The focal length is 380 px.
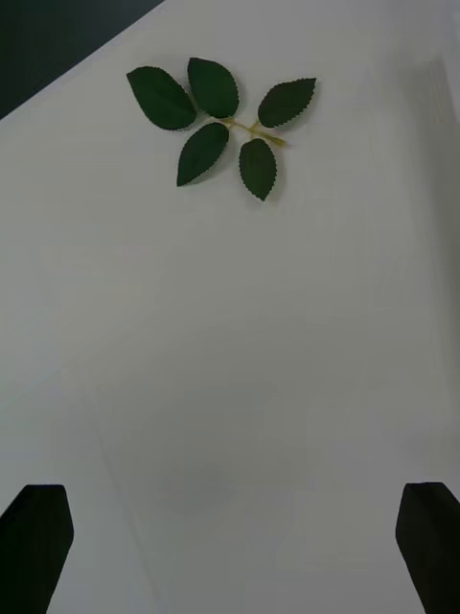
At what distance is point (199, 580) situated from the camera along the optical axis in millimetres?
386

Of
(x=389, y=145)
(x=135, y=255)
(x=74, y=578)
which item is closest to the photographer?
(x=389, y=145)

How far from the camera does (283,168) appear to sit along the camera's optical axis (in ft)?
0.92

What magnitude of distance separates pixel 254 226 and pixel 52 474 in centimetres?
37.2

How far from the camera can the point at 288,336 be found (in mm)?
303

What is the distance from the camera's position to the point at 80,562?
451 millimetres

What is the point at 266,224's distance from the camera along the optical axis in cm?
29.3

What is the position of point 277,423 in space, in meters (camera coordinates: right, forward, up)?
(0.045, 0.321, -0.098)

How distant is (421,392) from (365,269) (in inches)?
3.92

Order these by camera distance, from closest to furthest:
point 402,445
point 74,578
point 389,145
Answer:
1. point 389,145
2. point 402,445
3. point 74,578

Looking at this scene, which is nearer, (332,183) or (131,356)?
(332,183)

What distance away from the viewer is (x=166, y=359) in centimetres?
35.0

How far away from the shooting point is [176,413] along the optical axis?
14.06 inches

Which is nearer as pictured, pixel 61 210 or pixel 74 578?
pixel 61 210

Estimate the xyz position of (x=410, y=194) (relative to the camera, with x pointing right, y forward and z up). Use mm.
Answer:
(126, 253, 77)

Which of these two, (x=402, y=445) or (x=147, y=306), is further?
(x=147, y=306)

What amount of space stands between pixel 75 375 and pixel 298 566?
28.4 cm

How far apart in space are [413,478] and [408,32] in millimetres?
312

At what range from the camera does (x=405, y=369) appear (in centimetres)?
27.5

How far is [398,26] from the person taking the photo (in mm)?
238

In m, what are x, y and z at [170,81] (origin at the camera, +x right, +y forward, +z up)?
(-0.043, 0.291, 0.177)

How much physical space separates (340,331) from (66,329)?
0.27 m

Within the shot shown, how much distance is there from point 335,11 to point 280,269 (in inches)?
6.95
